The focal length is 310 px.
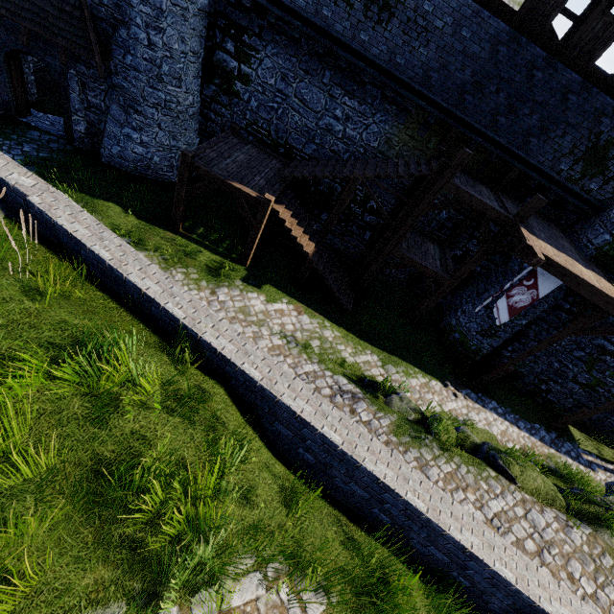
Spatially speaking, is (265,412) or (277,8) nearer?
(265,412)

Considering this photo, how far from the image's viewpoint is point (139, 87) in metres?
11.3

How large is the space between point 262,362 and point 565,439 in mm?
16422

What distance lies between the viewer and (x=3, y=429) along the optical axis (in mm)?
3076

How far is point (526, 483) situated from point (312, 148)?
1475cm

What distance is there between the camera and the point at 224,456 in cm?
371

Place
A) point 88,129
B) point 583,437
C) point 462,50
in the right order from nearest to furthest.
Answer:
point 462,50
point 88,129
point 583,437

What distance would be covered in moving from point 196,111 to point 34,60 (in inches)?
405

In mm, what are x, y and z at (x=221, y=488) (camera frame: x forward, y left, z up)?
(3480, 973, -2061)

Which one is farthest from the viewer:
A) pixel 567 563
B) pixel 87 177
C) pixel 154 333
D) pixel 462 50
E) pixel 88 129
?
pixel 88 129

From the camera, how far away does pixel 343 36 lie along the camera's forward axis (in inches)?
431

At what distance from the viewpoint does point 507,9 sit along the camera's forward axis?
10273 mm

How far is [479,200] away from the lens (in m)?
10.5

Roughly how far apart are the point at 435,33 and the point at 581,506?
15.7 m

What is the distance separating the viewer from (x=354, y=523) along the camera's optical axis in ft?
15.5

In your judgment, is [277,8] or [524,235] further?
[277,8]

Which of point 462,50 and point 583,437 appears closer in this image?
point 462,50

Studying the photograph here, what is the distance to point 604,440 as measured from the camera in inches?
583

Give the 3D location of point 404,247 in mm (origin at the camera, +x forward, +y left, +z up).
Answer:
(13008, -4126, 2500)

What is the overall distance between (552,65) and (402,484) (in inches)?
545

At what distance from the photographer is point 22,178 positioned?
5.04 m

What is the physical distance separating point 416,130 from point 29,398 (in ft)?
47.9

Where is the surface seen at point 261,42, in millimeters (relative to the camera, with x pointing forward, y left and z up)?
(12000, 1781, 10331)
